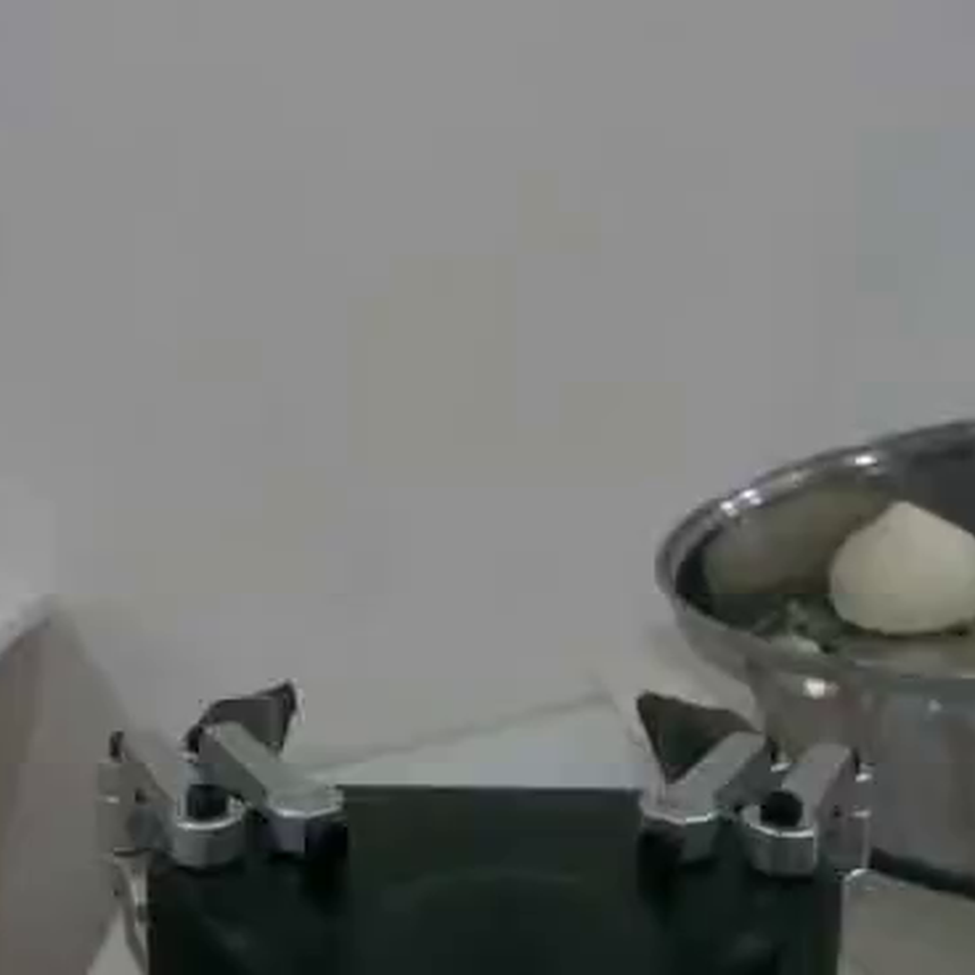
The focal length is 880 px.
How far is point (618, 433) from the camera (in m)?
0.705
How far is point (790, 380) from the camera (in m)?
0.687
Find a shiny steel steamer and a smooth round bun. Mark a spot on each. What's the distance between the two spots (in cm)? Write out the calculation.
Shiny steel steamer: at (907, 756), depth ~ 25.0 cm
Smooth round bun: at (912, 568), depth ~ 41.1 cm
Gap across the image ~ 9.9 cm
Depth gap = 41.1 - 25.0 = 16.1 cm
Distance = sqrt(gap across the image**2 + depth gap**2) = sqrt(9.9**2 + 16.1**2) = 18.9 cm
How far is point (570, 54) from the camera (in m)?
0.644
